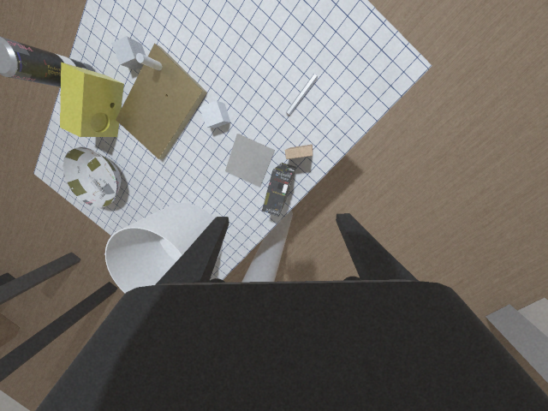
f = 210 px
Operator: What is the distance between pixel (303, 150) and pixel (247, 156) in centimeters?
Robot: 14 centimeters
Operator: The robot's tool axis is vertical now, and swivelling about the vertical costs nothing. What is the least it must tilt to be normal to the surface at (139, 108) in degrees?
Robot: 0°
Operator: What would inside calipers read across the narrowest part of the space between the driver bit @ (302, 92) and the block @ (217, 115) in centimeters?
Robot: 11 centimeters
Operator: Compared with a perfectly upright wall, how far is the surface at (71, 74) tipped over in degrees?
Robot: 89°
